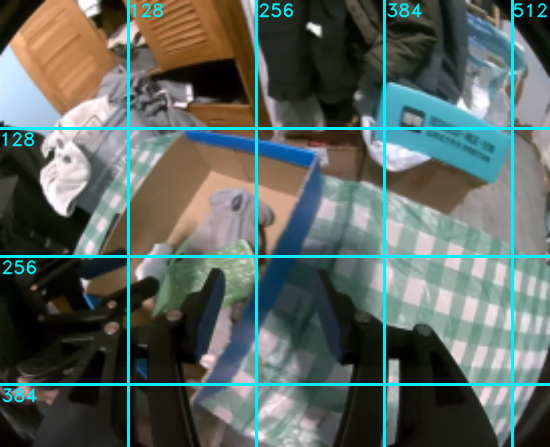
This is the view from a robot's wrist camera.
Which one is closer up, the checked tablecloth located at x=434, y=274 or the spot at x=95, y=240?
The checked tablecloth located at x=434, y=274 is the nearer one.
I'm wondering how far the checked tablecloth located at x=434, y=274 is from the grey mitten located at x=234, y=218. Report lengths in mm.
Roughly 294 millimeters.
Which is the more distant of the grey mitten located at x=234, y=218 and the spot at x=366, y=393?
The grey mitten located at x=234, y=218 sits farther back.
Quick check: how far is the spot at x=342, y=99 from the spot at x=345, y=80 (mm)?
Close to 52 millimeters.
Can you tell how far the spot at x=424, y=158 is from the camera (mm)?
The spot at x=424, y=158 sits about 376 millimeters away.
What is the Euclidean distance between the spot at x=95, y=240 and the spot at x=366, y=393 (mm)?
Around 585 millimeters.
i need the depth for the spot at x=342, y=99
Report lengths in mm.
I'd estimate 453 millimeters.
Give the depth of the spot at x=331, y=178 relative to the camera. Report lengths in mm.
It's about 328 millimeters away.
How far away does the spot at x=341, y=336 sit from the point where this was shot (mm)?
Close to 69 millimeters.
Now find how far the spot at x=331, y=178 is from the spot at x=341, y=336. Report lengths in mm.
My estimate is 289 millimeters.
